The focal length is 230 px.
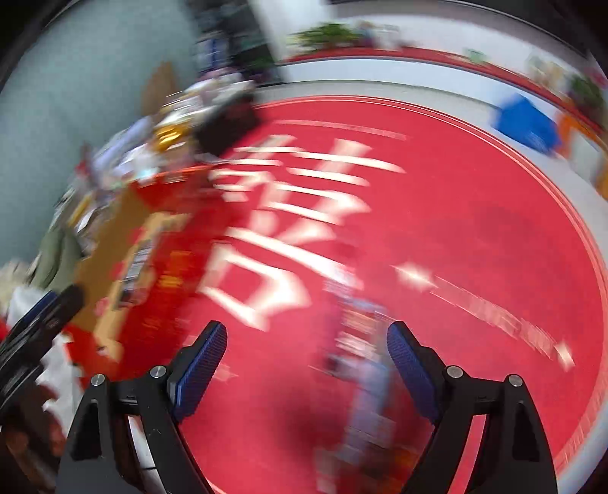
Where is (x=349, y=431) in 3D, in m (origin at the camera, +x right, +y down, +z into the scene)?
(0.034, 0.136, 0.148)

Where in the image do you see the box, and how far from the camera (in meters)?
[110,243], 0.315 meters

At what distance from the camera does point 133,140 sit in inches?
17.13

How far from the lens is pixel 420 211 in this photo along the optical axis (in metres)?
0.228

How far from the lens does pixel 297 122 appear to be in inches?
15.74

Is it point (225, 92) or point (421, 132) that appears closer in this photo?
point (421, 132)

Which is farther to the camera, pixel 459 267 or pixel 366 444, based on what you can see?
pixel 459 267

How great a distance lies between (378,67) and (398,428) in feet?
5.771

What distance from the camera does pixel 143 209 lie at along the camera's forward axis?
1.212 feet

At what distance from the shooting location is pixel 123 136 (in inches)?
16.57

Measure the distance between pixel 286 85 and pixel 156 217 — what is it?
6.450 feet

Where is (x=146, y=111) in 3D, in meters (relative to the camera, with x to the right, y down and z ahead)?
(-1.299, -1.204, 1.277)

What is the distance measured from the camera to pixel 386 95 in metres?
1.159

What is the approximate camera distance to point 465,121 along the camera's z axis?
287mm

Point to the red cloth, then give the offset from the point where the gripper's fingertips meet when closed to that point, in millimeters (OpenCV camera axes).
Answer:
(456, 228), offset (155, -69, 77)

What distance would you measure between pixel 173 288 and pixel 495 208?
0.369 metres

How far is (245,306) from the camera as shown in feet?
0.764

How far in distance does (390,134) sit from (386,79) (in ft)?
4.581

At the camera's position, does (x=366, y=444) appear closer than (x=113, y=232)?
Yes
